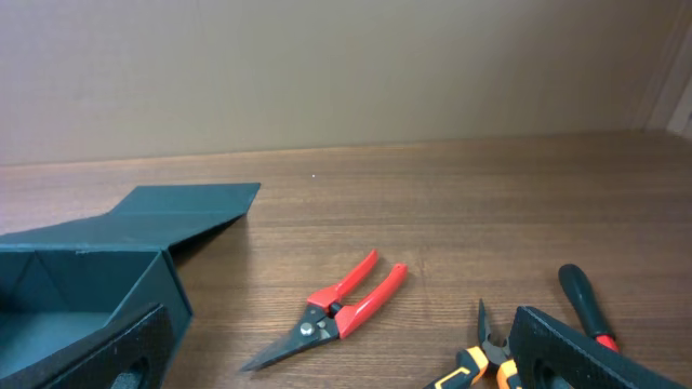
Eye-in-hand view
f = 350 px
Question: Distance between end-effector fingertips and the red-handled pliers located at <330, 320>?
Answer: Distance is 21.3 cm.

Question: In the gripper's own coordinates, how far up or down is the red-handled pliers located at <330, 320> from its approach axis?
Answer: It's 14.8 cm down in the gripper's frame.

